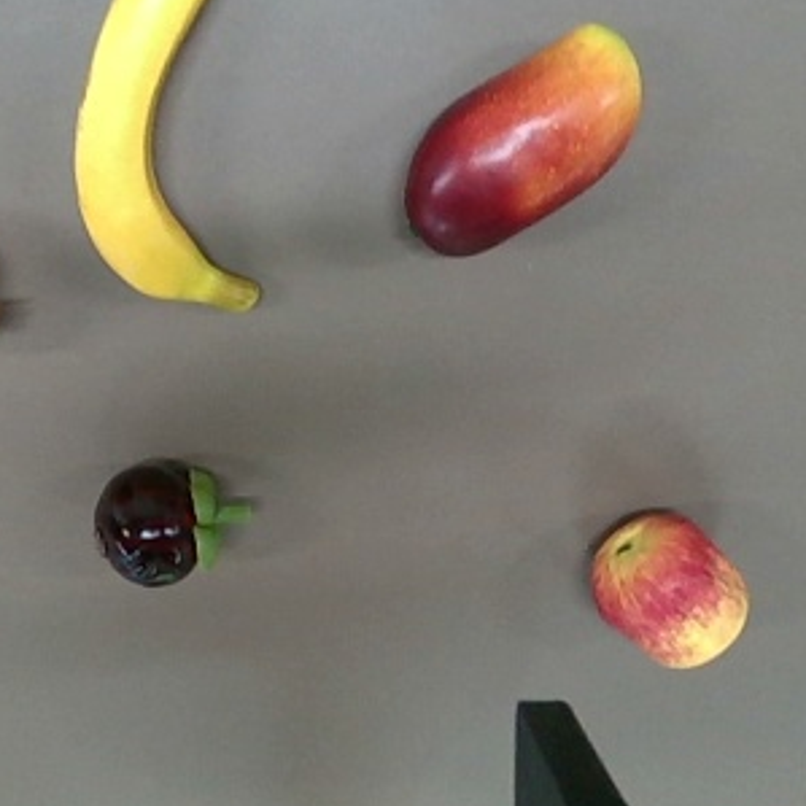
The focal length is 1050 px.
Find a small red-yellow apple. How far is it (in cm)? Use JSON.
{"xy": [672, 589], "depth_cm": 49.9}
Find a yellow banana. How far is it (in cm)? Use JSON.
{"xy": [138, 122], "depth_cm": 46.7}
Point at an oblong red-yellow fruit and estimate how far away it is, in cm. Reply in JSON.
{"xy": [521, 141], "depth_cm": 44.3}
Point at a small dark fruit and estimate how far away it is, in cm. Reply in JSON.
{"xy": [149, 524], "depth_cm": 50.4}
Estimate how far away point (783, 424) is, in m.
0.539
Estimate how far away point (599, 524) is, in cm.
55.8
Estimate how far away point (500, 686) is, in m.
0.590
